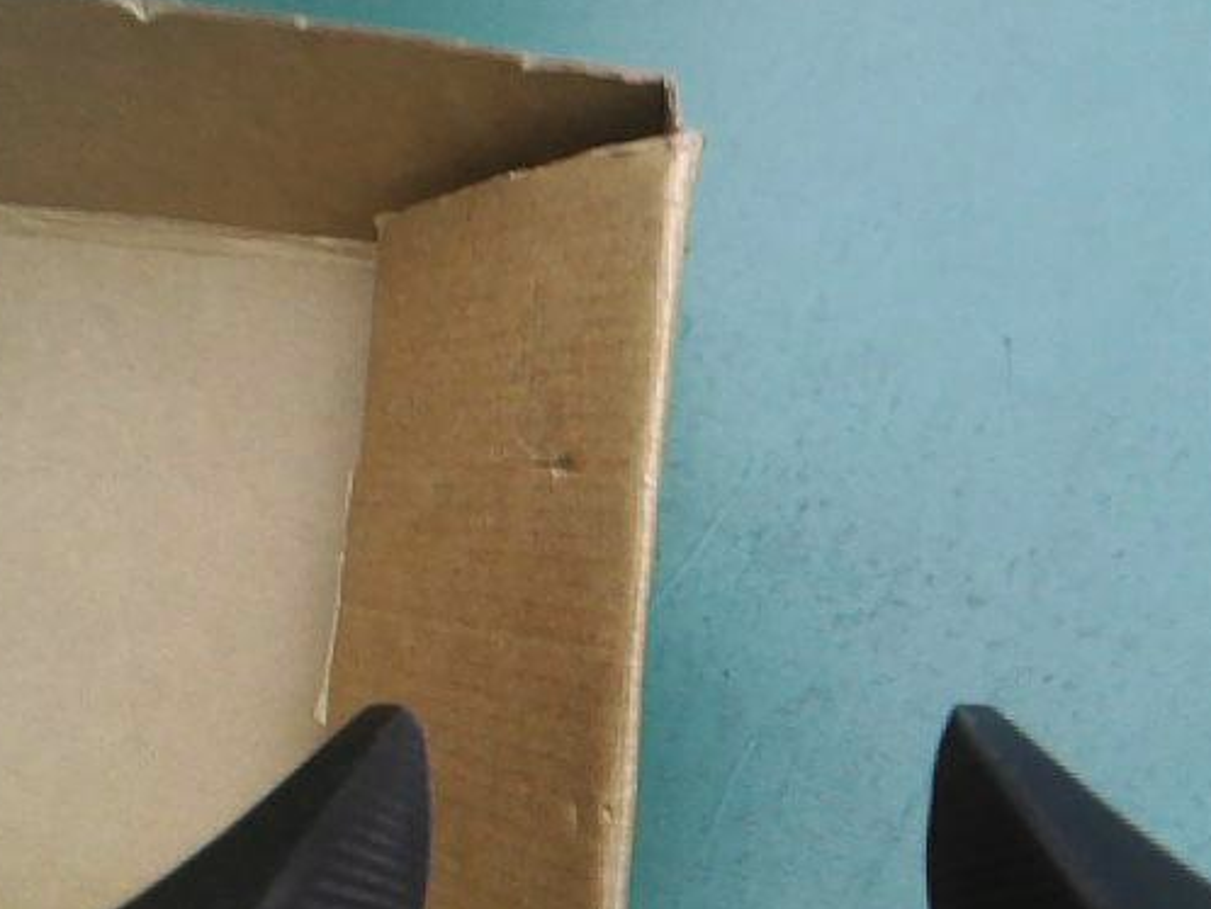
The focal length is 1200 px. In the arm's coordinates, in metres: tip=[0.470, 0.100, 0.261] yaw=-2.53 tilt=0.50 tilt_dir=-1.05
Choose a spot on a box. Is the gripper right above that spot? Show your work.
Box: pixel (283, 312)
Going straight down, the gripper lands at: (625, 697)
Error right in the image ≈ -0.087 m
Error up in the image ≈ 0.094 m
Image right, in the arm's axes = (cos(yaw), sin(yaw)) = (cos(-2.53), sin(-2.53)) = (-0.819, -0.574)
Image up, in the arm's axes = (-sin(yaw), cos(yaw)) = (0.574, -0.819)
Move = error right * image right + error up * image up = -0.087 * (-0.819, -0.574) + 0.094 * (0.574, -0.819) = (0.125, -0.027) m
Goal = tip + move = (0.470, 0.100) + (0.125, -0.027) = (0.595, 0.073) m
Length of the move = sqrt(0.125^2 + (-0.027)^2) = 0.128 m
Lined up (within 0.02 m)? 0.128 >= 0.02, so no
